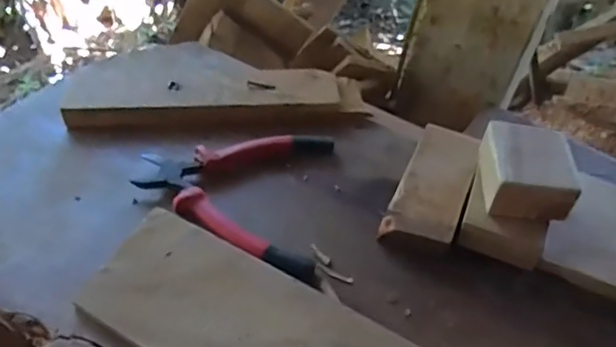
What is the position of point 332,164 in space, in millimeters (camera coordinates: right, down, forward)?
(24, -9, 513)

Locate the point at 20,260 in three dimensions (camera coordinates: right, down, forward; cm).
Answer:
(-22.8, 6.9, 42.6)

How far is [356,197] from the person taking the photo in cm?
48.7

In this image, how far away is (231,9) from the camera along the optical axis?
0.671m

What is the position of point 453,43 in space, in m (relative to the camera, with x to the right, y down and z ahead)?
(0.198, -0.177, 0.732)

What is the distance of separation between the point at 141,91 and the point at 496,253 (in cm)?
36.2

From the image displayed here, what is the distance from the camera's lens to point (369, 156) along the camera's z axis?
0.522 m

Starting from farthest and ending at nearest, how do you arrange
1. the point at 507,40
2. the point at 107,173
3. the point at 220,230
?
1. the point at 507,40
2. the point at 107,173
3. the point at 220,230

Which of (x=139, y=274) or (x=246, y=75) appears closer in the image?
(x=139, y=274)

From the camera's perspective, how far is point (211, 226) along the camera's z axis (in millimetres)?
437

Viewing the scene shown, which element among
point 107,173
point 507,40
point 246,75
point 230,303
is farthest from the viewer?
point 507,40

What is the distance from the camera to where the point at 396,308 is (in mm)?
414

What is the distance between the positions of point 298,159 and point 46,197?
0.226 m

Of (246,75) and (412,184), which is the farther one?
(246,75)

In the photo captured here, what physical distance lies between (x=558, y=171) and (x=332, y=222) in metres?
0.186

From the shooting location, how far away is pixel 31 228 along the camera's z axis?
44.6 centimetres

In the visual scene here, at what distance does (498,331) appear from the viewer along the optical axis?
15.87 inches

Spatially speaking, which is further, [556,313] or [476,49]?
[476,49]

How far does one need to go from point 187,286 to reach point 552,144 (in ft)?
1.041

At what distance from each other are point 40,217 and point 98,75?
16.7 centimetres

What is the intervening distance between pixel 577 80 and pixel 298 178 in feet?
6.824

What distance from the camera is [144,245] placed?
0.422 m

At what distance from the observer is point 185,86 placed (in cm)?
55.0
